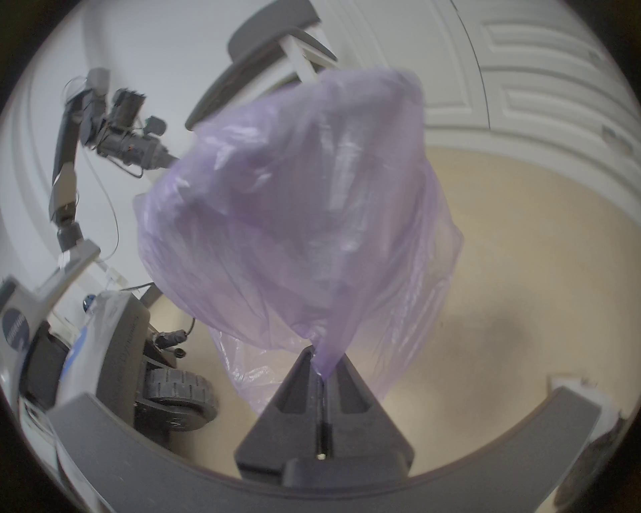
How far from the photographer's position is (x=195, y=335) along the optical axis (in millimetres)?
375

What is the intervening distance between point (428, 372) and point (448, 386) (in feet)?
0.094

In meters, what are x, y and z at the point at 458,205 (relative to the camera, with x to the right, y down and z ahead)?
(0.288, -0.106, 0.294)

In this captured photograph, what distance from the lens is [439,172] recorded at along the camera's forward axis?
0.403 m

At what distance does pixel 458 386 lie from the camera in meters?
0.126

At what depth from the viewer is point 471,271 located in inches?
7.93

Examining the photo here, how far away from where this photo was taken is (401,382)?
0.517ft

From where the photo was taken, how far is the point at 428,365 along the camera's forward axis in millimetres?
159

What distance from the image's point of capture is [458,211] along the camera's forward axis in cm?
28.5

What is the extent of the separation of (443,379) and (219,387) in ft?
1.163

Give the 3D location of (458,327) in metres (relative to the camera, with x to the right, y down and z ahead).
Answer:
(0.170, 0.086, 0.168)

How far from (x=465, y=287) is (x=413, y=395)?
155 mm

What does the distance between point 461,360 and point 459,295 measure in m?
0.087

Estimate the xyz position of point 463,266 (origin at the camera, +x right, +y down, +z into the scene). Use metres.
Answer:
(0.214, 0.015, 0.213)

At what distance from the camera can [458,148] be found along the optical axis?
45.1cm

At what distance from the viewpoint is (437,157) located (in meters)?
0.464
